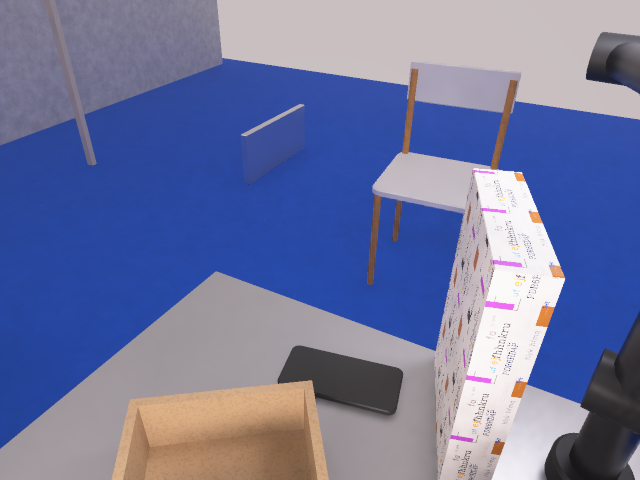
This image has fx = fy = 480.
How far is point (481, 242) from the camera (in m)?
0.428
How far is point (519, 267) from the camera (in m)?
0.367
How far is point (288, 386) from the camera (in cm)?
54.0
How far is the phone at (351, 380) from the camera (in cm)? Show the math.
Physical size ≈ 15.5 cm
Edges: (285, 364), (399, 393)
Size in the image = sqrt((399 - 285)^2 + (393 - 364)^2) = 118 px
Distance = focal length * physical size / size in the image = 480 * 15.5 / 118 = 63.1 cm
